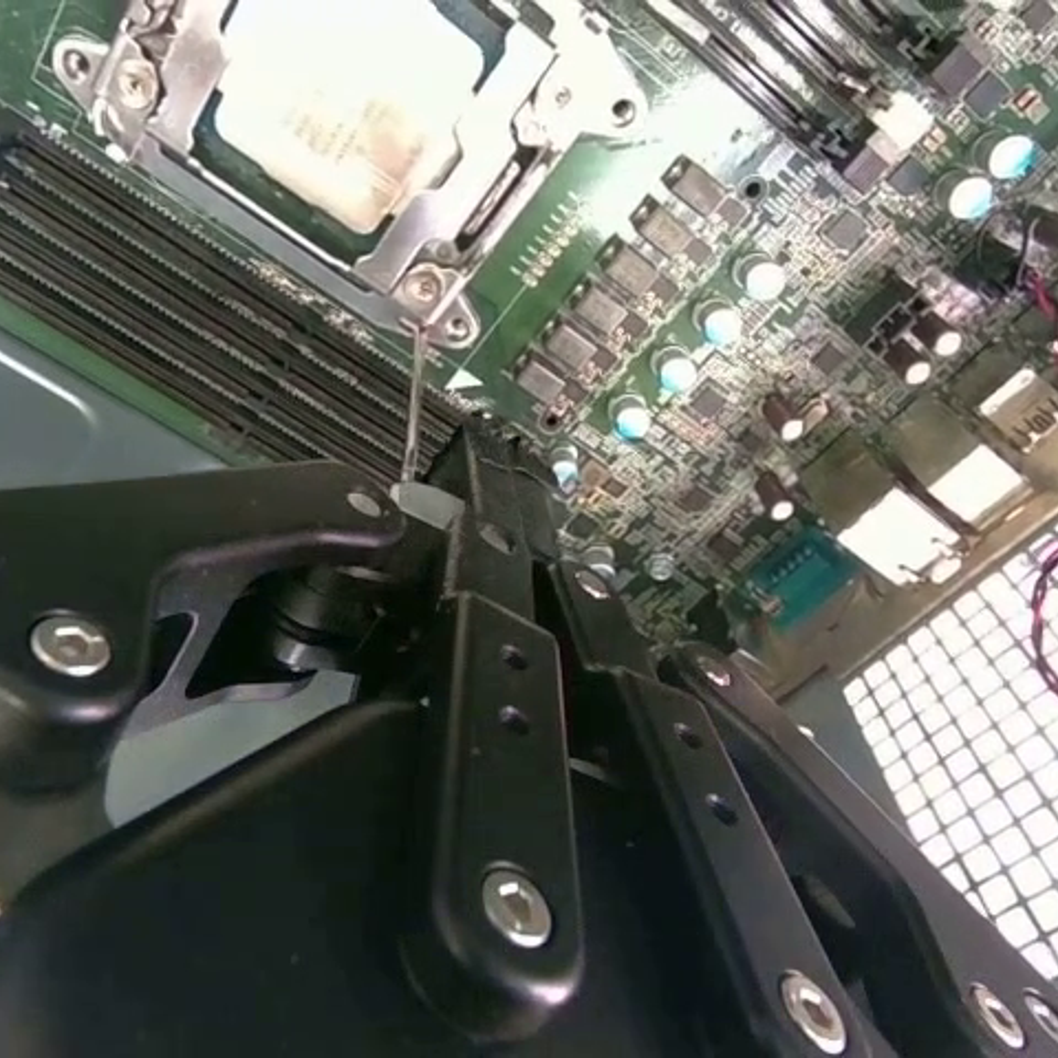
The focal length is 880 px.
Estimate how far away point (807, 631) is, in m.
0.220
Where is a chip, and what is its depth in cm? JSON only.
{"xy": [688, 181], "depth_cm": 17.6}
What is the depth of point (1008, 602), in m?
0.178
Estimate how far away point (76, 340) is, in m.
0.203
